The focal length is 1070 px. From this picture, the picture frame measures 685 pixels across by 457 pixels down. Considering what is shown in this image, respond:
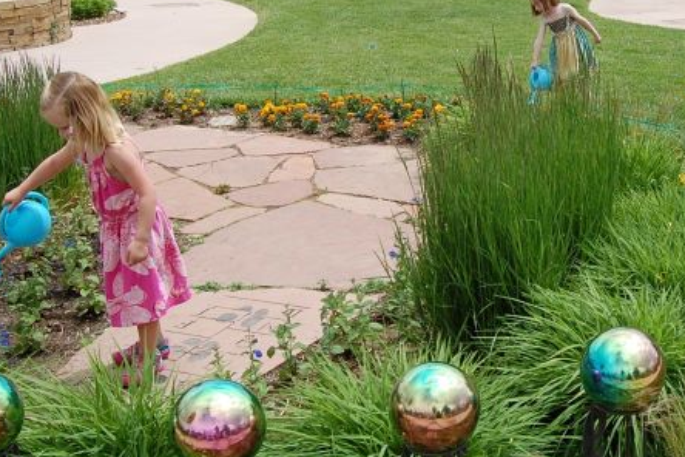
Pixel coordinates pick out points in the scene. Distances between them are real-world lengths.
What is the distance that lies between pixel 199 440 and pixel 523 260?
5.53ft

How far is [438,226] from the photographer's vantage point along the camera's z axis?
3.75 m

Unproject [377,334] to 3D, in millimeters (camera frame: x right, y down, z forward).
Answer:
(126, 384, 3887)

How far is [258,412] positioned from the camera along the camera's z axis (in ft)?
7.76

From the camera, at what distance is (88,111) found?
379 centimetres

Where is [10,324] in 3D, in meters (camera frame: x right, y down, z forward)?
(-1.38, 0.40, 4.45)

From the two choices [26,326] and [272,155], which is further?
[272,155]

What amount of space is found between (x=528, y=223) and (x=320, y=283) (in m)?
1.33

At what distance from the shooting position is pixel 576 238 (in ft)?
13.7

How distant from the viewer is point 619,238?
4.07 m

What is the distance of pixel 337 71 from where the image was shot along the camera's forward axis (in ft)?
34.0

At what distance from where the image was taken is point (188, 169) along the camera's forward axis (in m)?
6.76

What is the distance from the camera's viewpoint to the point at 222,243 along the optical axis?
5.38 meters

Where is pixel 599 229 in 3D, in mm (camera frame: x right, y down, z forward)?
(1014, 3, 4228)

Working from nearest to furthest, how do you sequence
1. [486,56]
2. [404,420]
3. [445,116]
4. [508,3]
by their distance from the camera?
[404,420] < [486,56] < [445,116] < [508,3]

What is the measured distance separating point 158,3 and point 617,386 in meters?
15.7

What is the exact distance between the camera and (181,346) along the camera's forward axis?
4.17m

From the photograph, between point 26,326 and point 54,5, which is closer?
point 26,326

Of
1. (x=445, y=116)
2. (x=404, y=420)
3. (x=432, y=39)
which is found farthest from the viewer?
(x=432, y=39)

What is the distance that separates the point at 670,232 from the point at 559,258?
0.64m

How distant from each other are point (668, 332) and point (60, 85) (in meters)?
2.22

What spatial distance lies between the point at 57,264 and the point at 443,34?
8784mm

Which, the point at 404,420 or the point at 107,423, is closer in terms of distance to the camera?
the point at 404,420
